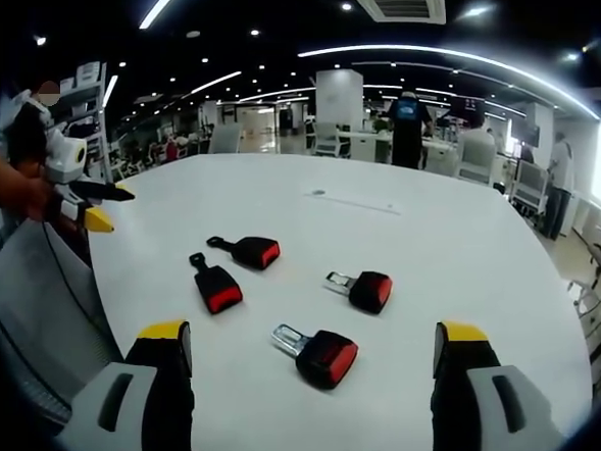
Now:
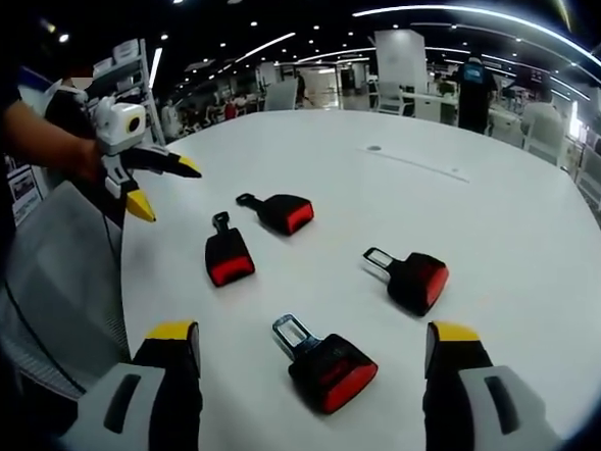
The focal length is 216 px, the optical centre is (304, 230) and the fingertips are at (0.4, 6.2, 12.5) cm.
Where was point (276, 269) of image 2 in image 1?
[258, 296]
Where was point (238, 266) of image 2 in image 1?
[229, 296]
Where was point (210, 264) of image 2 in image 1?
[206, 296]
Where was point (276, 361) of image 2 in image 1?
[277, 360]
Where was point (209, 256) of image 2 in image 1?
[203, 289]
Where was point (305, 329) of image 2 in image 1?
[298, 331]
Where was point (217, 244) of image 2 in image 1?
[204, 279]
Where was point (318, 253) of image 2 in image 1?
[290, 281]
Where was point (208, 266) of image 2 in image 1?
[204, 298]
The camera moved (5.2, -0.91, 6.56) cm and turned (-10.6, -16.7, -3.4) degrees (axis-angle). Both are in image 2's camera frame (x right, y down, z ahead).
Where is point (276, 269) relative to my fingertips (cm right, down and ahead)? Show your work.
In image 1: (258, 296)
Lens distortion: small
Corrected for the turn = (258, 296) rotated by (10.6, 16.7, 3.4) degrees = (320, 252)
Disparity in x = 320 - 276 = 44 px
Pixels from centre = 320 - 304 = 16 px
Depth = (focal length * move right - pixels from centre * move ahead) / disparity = (216 * 5.2 - 16 * 6.56) / 44 = (1123.2 - 104.96) / 44 = 1018.24 / 44 = 23.1 cm
Right of the camera = (x - centre x) * depth / focal length = (276 - 304) * 23.1 / 216 = -3.0 cm
Down from the camera = (y - centre y) * depth / focal length = (269 - 230) * 23.1 / 216 = 4.2 cm
Offset = (right, down, depth) - fingertips = (-3.0, 4.2, 23.1) - (0.4, 6.2, 12.5) = (-3.4, -2.0, 10.6) cm
Is that point where the fingertips would close? no
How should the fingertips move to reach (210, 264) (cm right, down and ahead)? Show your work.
In image 1: (206, 296)
Lens distortion: too large to triangulate
Estimated depth ~ 22.0 cm
Right of the camera ~ -10.3 cm
Down from the camera ~ 3.8 cm
Offset = (right, down, depth) - fingertips = (-10.3, 3.8, 22.0) - (0.4, 6.2, 12.5) = (-10.7, -2.4, 9.5) cm
Is that point where the fingertips would close? no
